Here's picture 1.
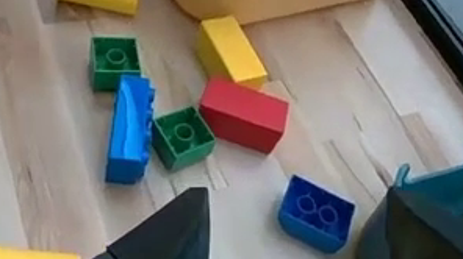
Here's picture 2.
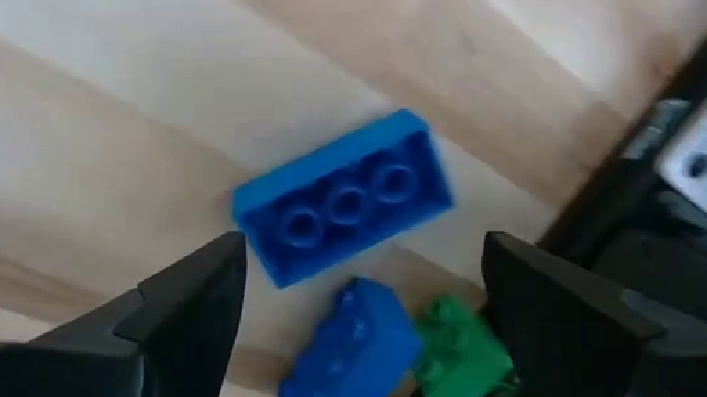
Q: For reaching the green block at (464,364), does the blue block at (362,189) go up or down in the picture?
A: Down
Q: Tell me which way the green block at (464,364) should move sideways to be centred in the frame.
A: Left
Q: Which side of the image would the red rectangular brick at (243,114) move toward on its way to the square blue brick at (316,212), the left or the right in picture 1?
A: Right
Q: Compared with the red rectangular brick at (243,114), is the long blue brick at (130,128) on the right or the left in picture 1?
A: Left
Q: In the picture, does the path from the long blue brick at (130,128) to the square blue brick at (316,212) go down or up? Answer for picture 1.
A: Down
